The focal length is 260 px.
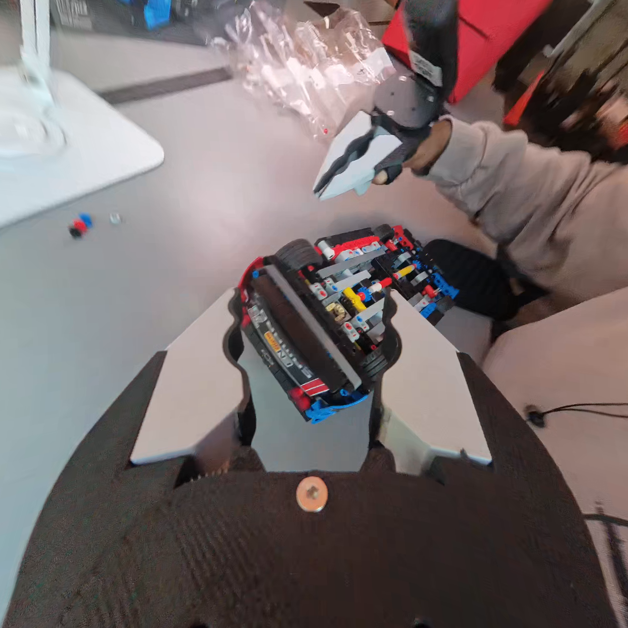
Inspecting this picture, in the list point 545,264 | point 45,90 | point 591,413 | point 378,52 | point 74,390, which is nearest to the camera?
point 74,390

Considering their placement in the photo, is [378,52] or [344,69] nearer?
[344,69]

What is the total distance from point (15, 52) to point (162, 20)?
0.208m

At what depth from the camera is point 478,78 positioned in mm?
763

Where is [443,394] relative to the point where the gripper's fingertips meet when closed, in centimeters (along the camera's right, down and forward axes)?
(3.7, 3.7, -7.7)

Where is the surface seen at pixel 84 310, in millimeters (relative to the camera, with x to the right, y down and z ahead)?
(-177, -3, 203)

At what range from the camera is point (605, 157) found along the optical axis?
312.8 cm

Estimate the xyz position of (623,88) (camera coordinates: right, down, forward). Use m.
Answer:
(4.394, -3.193, 3.736)

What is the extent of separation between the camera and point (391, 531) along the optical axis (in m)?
0.045

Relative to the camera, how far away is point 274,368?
0.189 metres

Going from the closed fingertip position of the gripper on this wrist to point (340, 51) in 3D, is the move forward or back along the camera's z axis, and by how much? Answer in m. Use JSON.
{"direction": "forward", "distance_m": 0.351}

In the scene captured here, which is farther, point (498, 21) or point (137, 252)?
point (498, 21)

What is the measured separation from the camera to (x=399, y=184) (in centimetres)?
50.9

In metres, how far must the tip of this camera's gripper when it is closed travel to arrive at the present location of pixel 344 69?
0.547

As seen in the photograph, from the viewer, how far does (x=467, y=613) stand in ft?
0.123

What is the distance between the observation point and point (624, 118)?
3298 millimetres

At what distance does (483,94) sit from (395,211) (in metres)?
1.118

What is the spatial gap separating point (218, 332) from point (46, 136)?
0.318m

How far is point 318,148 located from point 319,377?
43.6 centimetres

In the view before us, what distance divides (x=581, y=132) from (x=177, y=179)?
17.883ft

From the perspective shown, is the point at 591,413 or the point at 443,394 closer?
the point at 443,394

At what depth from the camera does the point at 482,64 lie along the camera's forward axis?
2.377 feet

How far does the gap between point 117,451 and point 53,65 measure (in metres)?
0.484

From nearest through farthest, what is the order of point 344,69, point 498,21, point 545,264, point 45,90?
point 45,90
point 545,264
point 344,69
point 498,21

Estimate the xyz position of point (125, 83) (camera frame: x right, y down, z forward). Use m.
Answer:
(-0.245, -0.299, 0.343)

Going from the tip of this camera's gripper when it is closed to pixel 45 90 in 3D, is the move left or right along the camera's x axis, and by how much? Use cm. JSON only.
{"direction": "left", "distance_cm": 27.1}

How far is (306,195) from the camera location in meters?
0.381
